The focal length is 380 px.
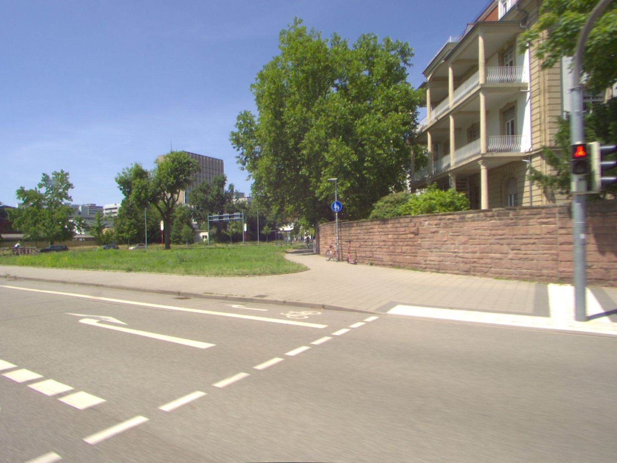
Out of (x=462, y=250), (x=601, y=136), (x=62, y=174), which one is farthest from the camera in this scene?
(x=62, y=174)

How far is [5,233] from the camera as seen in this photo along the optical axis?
7575cm

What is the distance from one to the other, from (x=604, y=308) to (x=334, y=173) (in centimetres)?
1883

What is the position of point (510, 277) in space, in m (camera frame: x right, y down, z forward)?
(6.59, 1.46, 12.77)

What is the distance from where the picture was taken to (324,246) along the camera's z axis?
26827mm

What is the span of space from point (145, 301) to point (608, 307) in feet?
36.4

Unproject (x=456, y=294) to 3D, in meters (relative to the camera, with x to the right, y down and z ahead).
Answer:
(3.95, 1.64, 10.40)

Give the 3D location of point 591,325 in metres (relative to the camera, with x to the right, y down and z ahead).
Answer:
(5.05, 1.62, 7.06)

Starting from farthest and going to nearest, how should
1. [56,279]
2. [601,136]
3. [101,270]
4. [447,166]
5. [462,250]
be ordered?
[447,166] > [101,270] > [56,279] > [462,250] > [601,136]

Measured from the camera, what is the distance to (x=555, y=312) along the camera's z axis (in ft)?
26.7

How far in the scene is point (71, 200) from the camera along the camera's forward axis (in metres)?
70.8

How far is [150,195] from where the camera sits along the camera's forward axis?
3990cm

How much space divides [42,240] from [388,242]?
77518 mm

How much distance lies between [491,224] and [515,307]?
5.14 meters

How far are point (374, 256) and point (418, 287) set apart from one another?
7.00 m

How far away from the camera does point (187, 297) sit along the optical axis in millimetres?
11265

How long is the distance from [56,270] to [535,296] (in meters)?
21.4

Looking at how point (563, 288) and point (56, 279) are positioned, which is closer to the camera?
point (563, 288)

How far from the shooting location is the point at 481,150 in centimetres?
2519

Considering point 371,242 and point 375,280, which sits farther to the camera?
point 371,242

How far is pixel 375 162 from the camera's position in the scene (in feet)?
88.4

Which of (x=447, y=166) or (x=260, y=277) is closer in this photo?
(x=260, y=277)

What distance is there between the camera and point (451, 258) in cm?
1457
